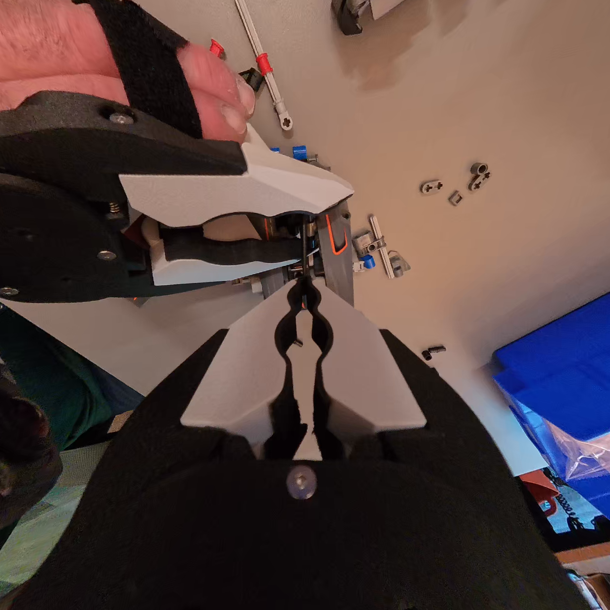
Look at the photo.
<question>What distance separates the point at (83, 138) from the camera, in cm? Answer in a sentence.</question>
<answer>In camera coordinates, the point at (83, 138) has a depth of 6.8 cm.</answer>
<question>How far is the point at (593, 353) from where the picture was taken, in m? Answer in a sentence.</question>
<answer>From the viewpoint of this photo, the point at (593, 353) is 0.211 m away.</answer>
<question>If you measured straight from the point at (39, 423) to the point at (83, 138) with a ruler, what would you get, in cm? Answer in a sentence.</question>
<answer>The actual distance between the point at (39, 423) and the point at (83, 138) is close to 8.5 cm.</answer>
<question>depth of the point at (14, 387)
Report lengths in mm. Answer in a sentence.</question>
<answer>In camera coordinates, the point at (14, 387) has a depth of 83 mm.</answer>
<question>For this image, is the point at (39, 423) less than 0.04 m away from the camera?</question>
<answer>No</answer>
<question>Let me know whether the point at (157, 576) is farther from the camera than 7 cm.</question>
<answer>No</answer>
